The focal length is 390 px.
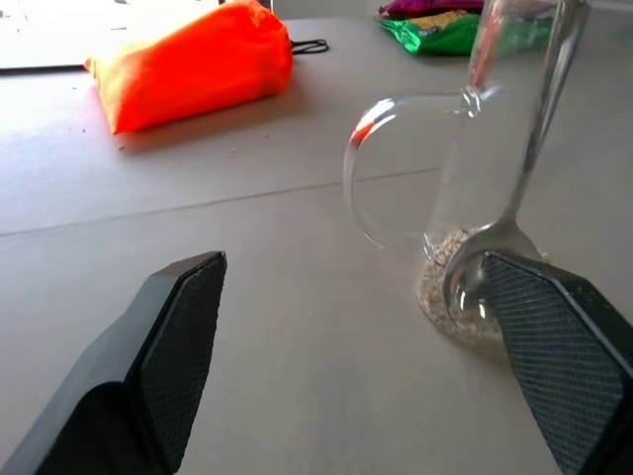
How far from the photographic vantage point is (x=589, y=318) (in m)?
0.066

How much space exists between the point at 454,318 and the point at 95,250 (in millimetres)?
171

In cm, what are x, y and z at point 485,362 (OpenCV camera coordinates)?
(6.4, 4.7, 14.9)

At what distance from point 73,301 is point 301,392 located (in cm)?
10.8

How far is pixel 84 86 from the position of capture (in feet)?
1.135

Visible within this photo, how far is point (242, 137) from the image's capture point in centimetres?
28.4

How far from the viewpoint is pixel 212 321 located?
8.9 centimetres

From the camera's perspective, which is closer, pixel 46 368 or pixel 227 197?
pixel 46 368

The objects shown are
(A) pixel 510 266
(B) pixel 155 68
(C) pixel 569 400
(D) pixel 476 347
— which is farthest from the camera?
(B) pixel 155 68

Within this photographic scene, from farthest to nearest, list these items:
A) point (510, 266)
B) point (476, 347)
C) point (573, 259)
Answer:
point (573, 259), point (476, 347), point (510, 266)

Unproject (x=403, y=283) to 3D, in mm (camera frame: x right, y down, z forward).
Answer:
(39, 20, 179)

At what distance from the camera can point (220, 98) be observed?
0.303 meters

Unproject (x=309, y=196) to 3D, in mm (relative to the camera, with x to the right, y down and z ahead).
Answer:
(-5, -25, 229)

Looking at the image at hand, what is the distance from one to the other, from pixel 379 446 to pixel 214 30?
0.304m

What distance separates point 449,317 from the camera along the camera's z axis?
160 millimetres

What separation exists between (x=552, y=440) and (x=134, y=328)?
0.256 ft

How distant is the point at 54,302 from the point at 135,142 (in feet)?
0.482

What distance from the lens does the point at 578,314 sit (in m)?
0.068

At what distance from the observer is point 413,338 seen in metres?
0.158

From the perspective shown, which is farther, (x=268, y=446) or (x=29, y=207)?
(x=29, y=207)

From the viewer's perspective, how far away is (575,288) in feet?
0.238

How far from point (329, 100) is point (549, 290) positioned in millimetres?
289

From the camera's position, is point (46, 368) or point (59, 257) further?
point (59, 257)
